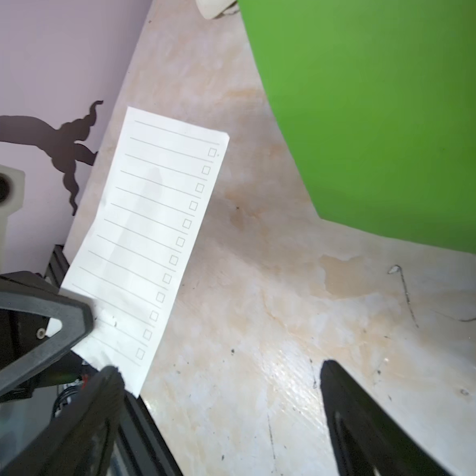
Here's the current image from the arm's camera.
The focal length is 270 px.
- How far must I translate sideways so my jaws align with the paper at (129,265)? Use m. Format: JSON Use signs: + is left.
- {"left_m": 0.056}
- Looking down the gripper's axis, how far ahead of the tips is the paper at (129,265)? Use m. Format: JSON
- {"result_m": 0.072}
